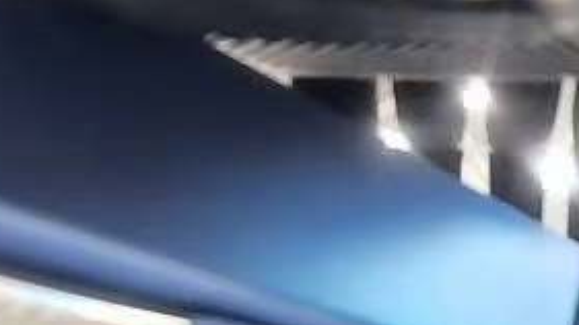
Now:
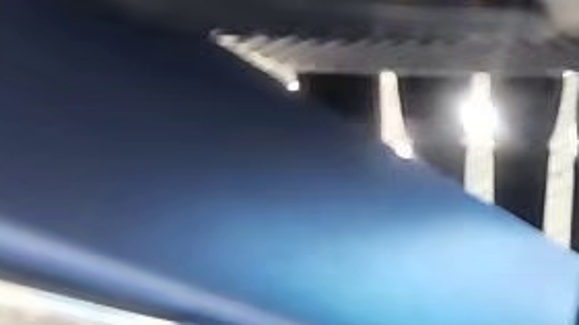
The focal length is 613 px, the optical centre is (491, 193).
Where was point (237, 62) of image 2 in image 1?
on the gripper
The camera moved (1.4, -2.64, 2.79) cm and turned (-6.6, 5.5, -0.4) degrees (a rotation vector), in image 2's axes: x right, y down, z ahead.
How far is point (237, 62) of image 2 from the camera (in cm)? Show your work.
Match in image 1: it moves with the camera, so can't triangulate
Estimated depth ~ 7.4 cm
